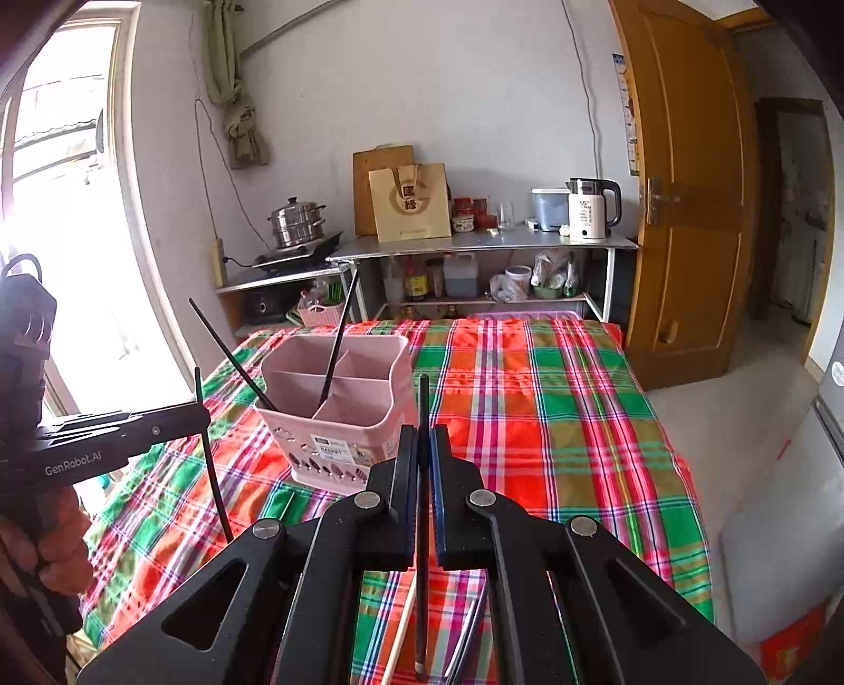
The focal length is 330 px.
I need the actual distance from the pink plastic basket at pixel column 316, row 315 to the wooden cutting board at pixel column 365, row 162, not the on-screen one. 79.3 centimeters
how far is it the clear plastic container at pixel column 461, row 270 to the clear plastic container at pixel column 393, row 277 32.4 centimeters
